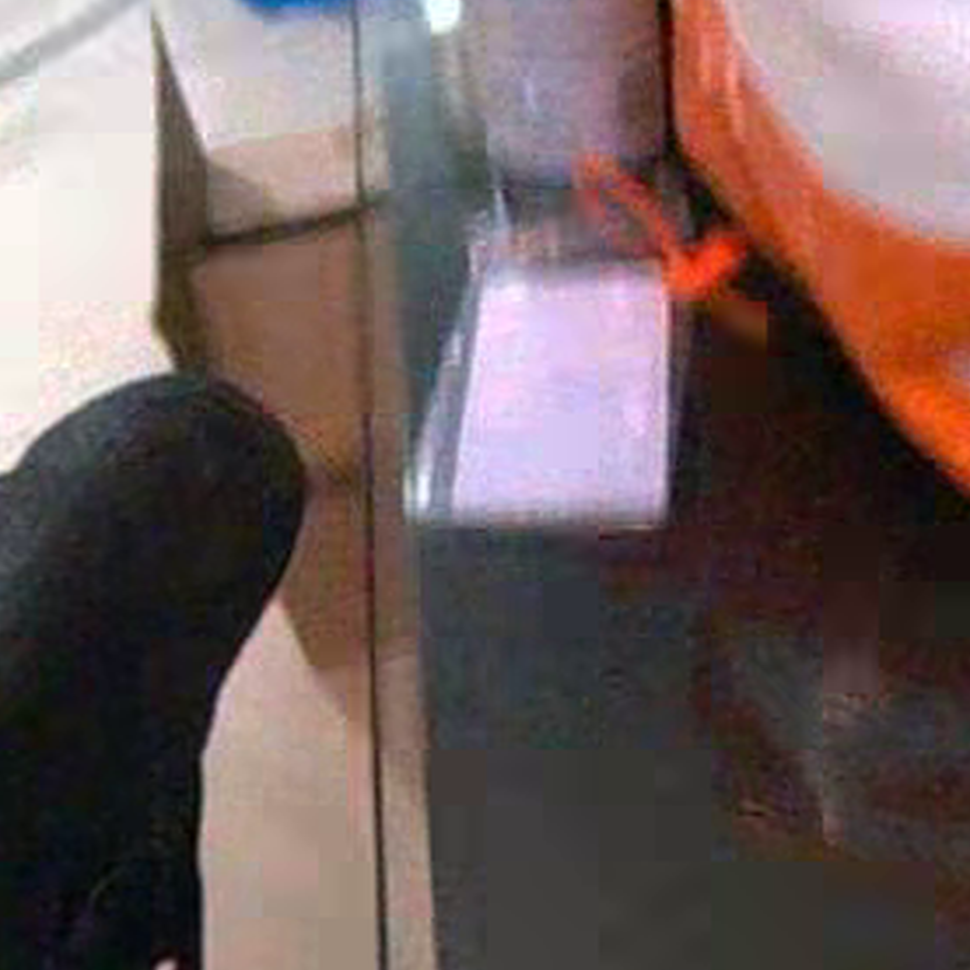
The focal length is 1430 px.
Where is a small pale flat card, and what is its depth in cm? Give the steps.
Location: (562, 393)
Endpoints: (467, 393), (670, 393)
Size in the image = 670 - 467 = 203 px
Physical size: about 5.4 cm
Depth = focal length * physical size / size in the image = 1430 * 5.4 / 203 = 38.0 cm
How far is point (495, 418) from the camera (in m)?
0.376
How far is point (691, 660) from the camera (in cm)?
33.1
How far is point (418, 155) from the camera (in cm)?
45.9
